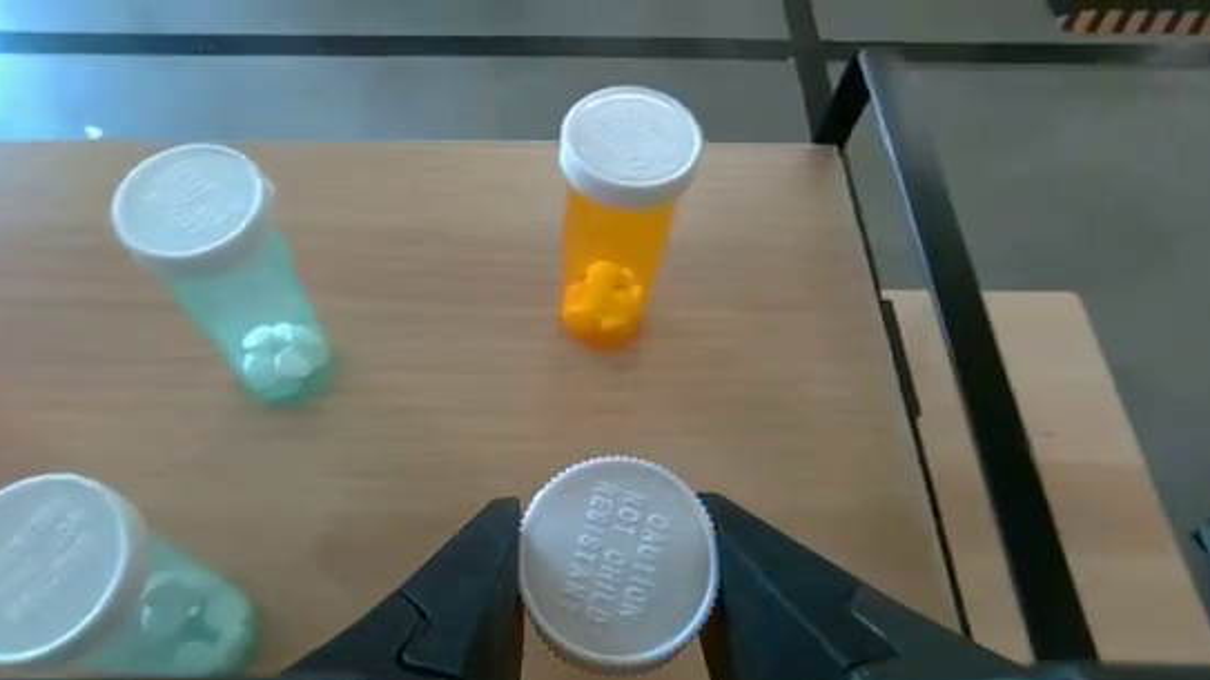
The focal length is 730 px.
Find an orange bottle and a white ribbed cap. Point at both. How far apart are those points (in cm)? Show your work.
Orange bottle: pixel (631, 141), depth ≈ 13.7 cm
White ribbed cap: pixel (190, 208), depth ≈ 12.7 cm
Gap in the image plane ≈ 8.0 cm
Depth gap = 13.7 − 12.7 = 1.0 cm
Straight-line distance = √(gap in the image plane² + depth gap²) = √(8.0² + 1.0²) = 8.1 cm
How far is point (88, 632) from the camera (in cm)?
9.6
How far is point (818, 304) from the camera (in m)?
0.196
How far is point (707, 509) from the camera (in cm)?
9.9
